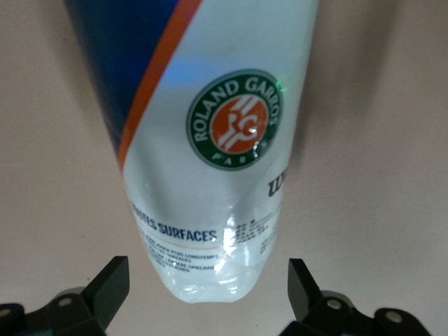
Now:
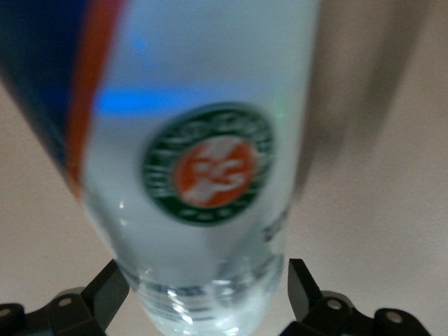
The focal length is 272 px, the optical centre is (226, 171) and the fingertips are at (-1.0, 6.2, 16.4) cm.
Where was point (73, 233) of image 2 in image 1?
[108, 211]
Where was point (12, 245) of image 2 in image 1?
[54, 224]
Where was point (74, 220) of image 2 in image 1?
[111, 197]
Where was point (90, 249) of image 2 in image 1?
[122, 227]
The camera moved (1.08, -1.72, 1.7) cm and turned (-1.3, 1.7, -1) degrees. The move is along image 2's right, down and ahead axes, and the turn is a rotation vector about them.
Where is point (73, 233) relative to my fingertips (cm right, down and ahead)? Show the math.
Same point in image 1: (108, 211)
Lens distortion: small
With the camera's turn undone = (108, 211) rotated by (1.3, -1.7, 1) degrees = (98, 203)
Disparity in y = 203 - 233 = -30 px
Pixels from centre = 203 - 171 = 32 px
Depth = (focal length × move down - pixels from centre × move ahead) / disparity = (272 × (-1.72) - 32 × 1.7) / (-30) = (-467.84 - 54.4) / (-30) = -522.24 / (-30) = 17.4 cm
Right of the camera = (x - centre x) × depth / focal length = (73 - 226) × 17.4 / 272 = -9.8 cm
Down from the camera = (y - centre y) × depth / focal length = (233 - 171) × 17.4 / 272 = 4.0 cm
From the fingertips = (right, down, depth) - fingertips = (-9.8, 4.0, 17.4) - (-1.0, 6.2, 16.4) = (-8.8, -2.2, 1.0) cm
Is that point where the fingertips would close? no
